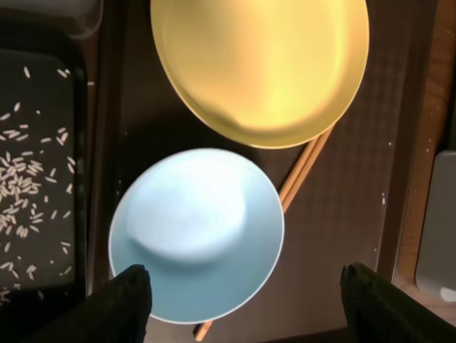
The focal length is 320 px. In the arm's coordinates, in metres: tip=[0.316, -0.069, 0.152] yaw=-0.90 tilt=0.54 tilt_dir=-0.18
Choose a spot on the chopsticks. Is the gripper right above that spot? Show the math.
Chopsticks: pixel (305, 173)
Going straight down, the gripper lands at: (156, 192)
Offset right in the picture ≈ 0.132 m
Offset up in the picture ≈ 0.009 m
Picture right, in the arm's axes = (cos(yaw), sin(yaw)) = (cos(-0.90), sin(-0.90)) = (0.622, -0.783)
Picture up, in the arm's axes = (-sin(yaw), cos(yaw)) = (0.783, 0.622)
Move = offset right × picture right + offset up × picture up = 0.132 × (0.622, -0.783) + 0.009 × (0.783, 0.622) = (0.089, -0.098) m
Goal = tip + move = (0.316, -0.069) + (0.089, -0.098) = (0.405, -0.167) m
Distance to move = √(0.089² + (-0.098)²) = 0.132 m
Lined up (within 0.02 m)? 0.132 ≥ 0.02, so no
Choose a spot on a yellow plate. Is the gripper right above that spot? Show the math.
Yellow plate: pixel (261, 60)
Going straight down, the gripper lands at: (156, 192)
Offset right in the picture ≈ 0.085 m
Offset up in the picture ≈ 0.105 m
Picture right, in the arm's axes = (cos(yaw), sin(yaw)) = (cos(-0.90), sin(-0.90)) = (0.622, -0.783)
Picture up, in the arm's axes = (-sin(yaw), cos(yaw)) = (0.783, 0.622)
Move = offset right × picture right + offset up × picture up = 0.085 × (0.622, -0.783) + 0.105 × (0.783, 0.622) = (0.135, -0.001) m
Goal = tip + move = (0.316, -0.069) + (0.135, -0.001) = (0.451, -0.070) m
Distance to move = √(0.135² + (-0.001)²) = 0.135 m
Lined up (within 0.02 m)? 0.135 ≥ 0.02, so no
